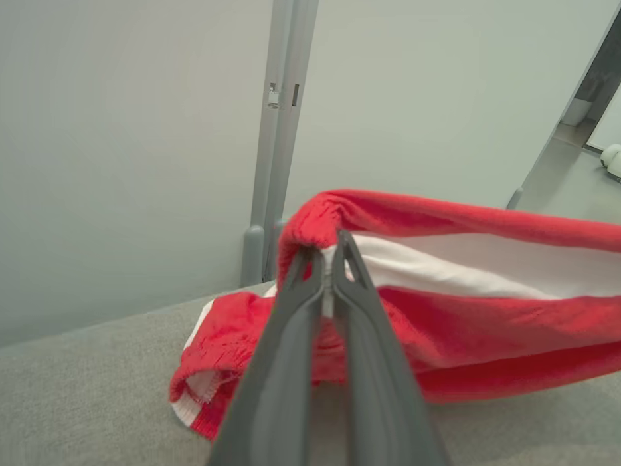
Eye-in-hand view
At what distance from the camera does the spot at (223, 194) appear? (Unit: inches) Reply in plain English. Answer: The distance between the lens and the spot at (223, 194) is 20.6 in.
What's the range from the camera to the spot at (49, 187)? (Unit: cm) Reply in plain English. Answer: From the viewpoint of this photo, the spot at (49, 187) is 39.0 cm away.
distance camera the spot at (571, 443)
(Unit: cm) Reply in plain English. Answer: Along the camera's viewing axis, the spot at (571, 443) is 21.9 cm out.
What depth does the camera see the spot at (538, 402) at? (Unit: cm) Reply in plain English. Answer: The range from the camera to the spot at (538, 402) is 24.4 cm.
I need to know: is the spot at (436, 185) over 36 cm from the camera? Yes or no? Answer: Yes
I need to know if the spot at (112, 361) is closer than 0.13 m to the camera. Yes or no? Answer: No
